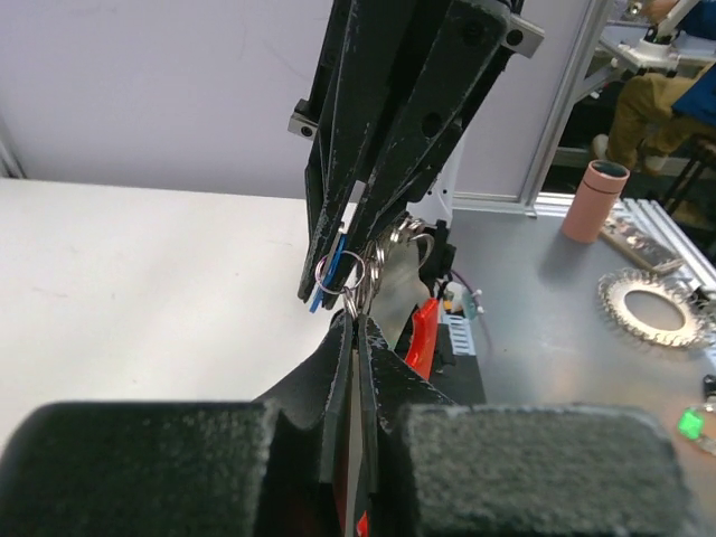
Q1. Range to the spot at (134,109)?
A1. 77 cm

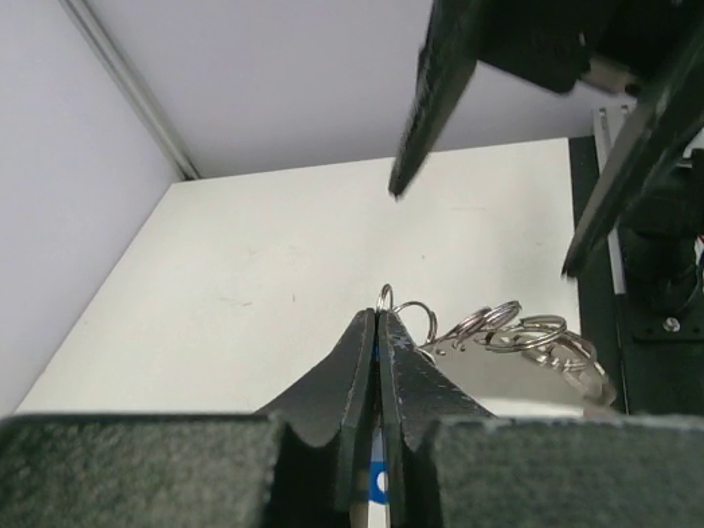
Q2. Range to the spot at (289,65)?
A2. 80 cm

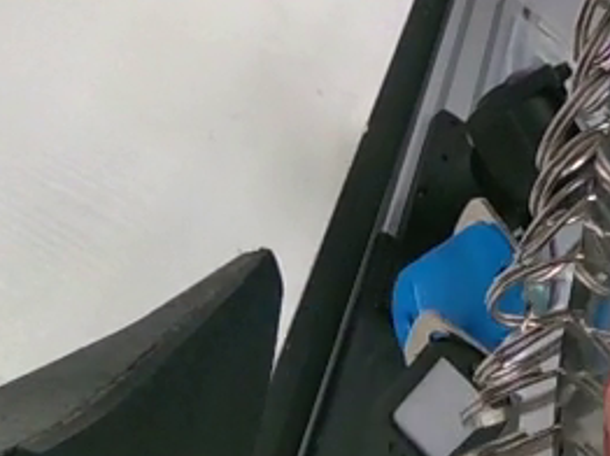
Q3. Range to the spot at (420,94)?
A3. 70 cm

